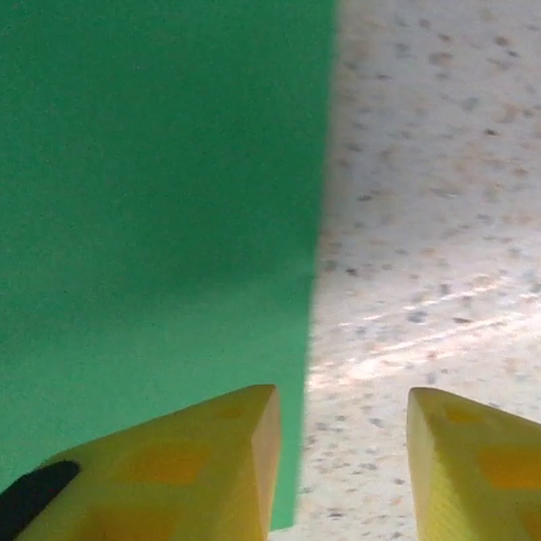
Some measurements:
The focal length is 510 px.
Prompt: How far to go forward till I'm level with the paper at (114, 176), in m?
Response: Approximately 0.043 metres.

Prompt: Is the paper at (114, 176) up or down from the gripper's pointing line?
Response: Up.

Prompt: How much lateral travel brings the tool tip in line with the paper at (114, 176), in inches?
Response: 2.1 inches left.

